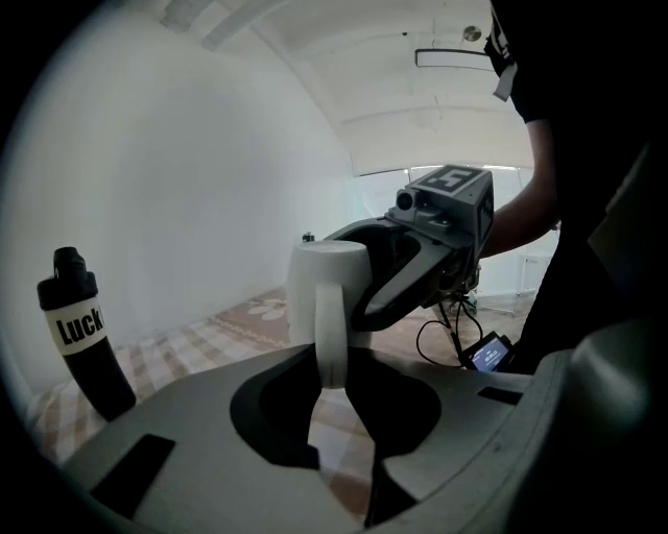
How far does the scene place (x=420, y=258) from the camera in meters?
0.11

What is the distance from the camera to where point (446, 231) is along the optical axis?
0.12 meters

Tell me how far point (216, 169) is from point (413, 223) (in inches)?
24.91

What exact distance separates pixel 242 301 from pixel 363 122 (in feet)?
11.20

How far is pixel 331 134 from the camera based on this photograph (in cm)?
149.1

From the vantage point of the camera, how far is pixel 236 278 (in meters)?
0.52

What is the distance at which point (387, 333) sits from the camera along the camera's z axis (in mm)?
295

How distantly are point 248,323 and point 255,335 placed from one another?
0.07 meters

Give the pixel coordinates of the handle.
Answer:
(330, 329)

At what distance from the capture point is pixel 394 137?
7.533ft

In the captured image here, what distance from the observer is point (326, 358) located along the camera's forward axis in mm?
82

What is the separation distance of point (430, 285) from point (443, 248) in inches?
1.23

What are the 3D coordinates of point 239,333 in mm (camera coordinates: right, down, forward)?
(-220, 157, 316)

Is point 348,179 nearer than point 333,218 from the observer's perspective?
No

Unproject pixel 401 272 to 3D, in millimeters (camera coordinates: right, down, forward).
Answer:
(46, 5, 102)

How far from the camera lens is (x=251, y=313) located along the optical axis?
0.43 metres

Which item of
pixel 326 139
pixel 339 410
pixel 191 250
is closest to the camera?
pixel 339 410

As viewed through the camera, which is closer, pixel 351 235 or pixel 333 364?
pixel 333 364
